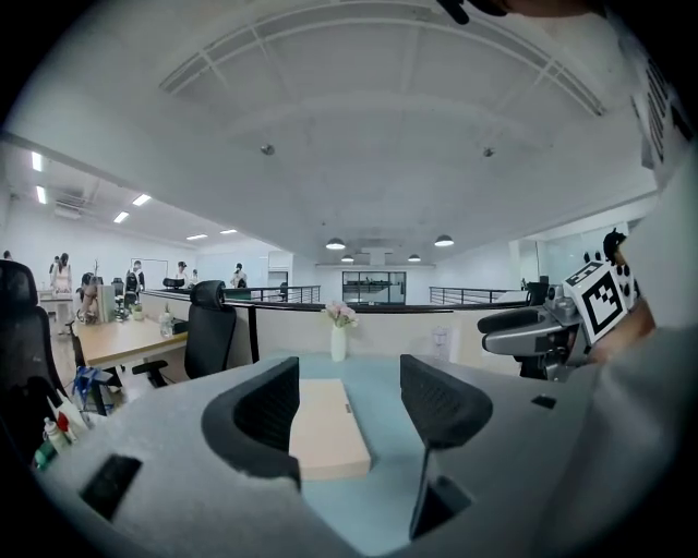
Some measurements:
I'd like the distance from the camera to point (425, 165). 2.72m.
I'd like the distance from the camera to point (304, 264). 6.62m.
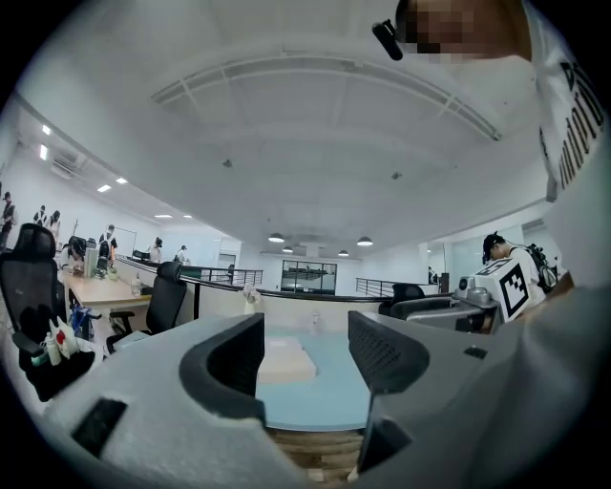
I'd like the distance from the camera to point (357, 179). 3.26m.
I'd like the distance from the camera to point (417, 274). 3.64m.
